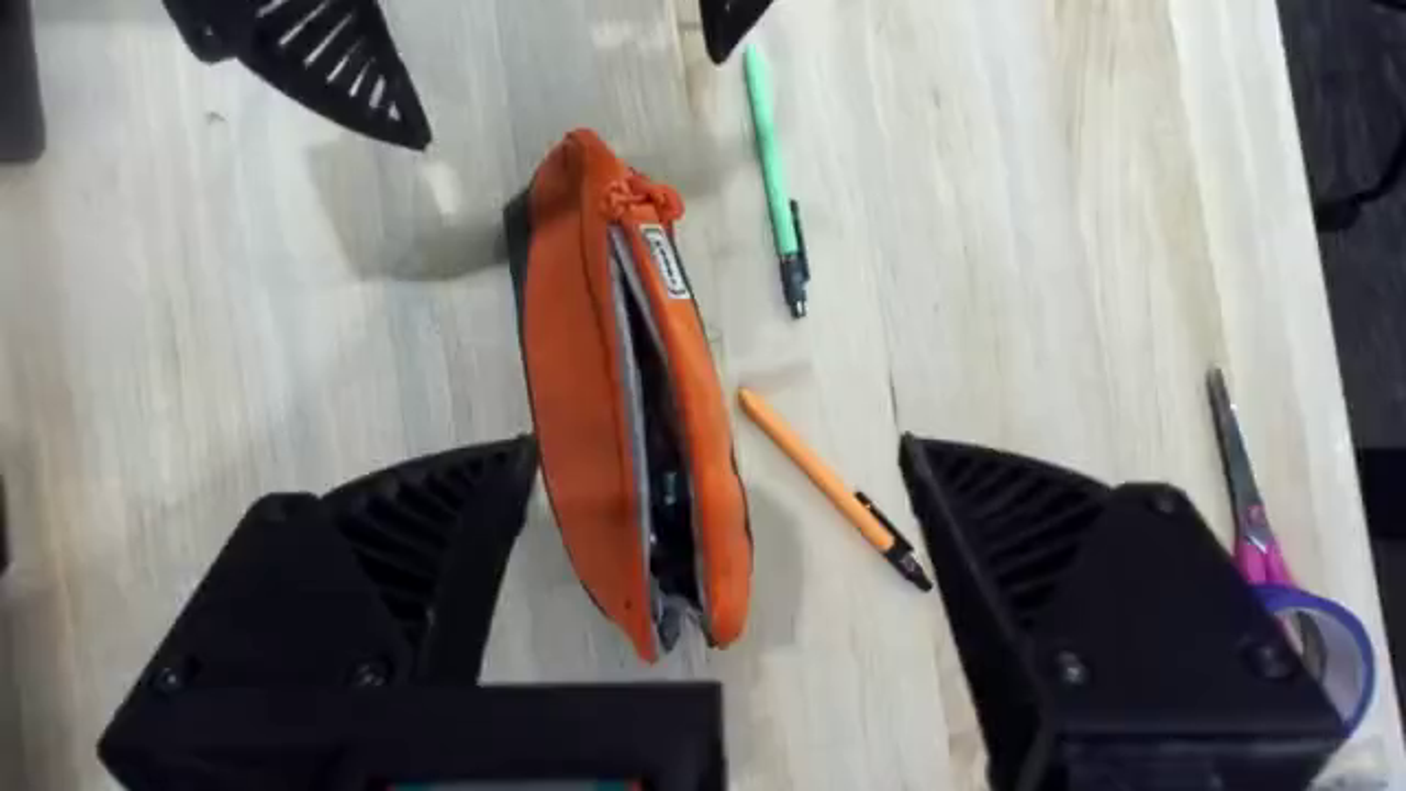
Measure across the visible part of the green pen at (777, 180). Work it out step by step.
Real size: about 14.4 cm
Endpoints: (754, 48), (802, 314)
Size in pixels = sqrt((802 - 754)^2 + (314 - 48)^2) = 270 px
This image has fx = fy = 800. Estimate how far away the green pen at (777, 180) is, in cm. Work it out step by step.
Distance from the camera = focal length * real size / size in pixels = 800 * 14.4 / 270 = 42.7 cm
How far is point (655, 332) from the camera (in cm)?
30.4
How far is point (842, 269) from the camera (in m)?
0.434
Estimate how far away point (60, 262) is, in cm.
34.5
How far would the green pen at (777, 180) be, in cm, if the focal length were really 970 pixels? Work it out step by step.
Distance from the camera = focal length * real size / size in pixels = 970 * 14.4 / 270 = 51.7 cm
